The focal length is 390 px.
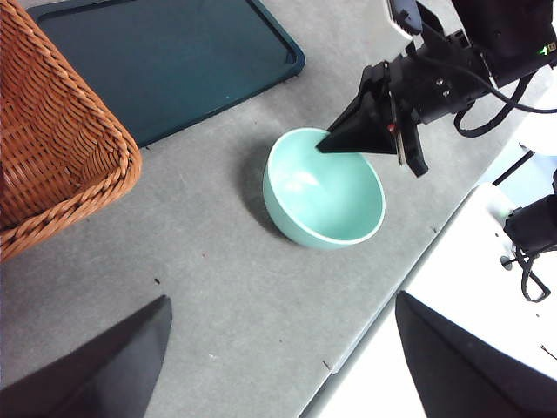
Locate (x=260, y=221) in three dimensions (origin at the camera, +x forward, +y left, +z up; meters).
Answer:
(0.378, 0.023, -0.012)

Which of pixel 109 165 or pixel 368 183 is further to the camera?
pixel 368 183

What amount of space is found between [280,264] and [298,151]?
113 millimetres

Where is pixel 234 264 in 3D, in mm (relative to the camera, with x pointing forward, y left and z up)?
(348, 45, -48)

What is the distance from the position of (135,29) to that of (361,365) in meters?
0.395

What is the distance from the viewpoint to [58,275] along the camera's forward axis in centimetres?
28.6

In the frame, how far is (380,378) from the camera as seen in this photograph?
0.362 meters

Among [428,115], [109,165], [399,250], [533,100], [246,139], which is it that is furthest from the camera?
[533,100]

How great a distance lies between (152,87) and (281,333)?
26.0cm

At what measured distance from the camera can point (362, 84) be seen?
371 mm

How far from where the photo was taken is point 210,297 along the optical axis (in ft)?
1.072

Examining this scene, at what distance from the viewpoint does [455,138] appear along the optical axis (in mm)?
572

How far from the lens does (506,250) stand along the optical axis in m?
0.516

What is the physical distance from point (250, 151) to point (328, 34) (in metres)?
0.248

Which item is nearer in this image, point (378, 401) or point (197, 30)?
point (378, 401)

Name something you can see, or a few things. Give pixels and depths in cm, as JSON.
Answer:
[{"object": "basket", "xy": [52, 131], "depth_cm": 30.4}, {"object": "bowl", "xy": [324, 186], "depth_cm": 41.9}, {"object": "tray", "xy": [166, 61], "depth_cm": 40.3}]

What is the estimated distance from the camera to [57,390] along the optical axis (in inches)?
2.90

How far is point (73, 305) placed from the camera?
0.282 m
